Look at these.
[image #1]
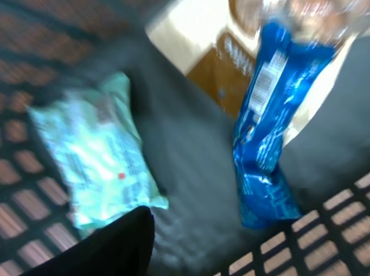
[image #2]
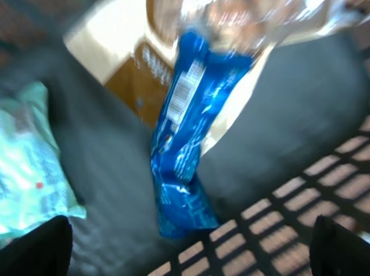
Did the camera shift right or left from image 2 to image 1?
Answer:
left
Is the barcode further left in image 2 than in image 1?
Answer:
yes
